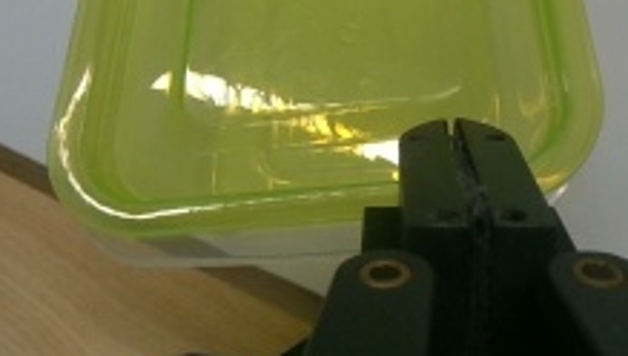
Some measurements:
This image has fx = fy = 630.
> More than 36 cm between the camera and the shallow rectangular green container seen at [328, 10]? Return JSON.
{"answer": false}
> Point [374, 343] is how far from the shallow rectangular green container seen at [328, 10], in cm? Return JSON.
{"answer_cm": 15.6}
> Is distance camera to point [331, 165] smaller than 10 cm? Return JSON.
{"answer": false}
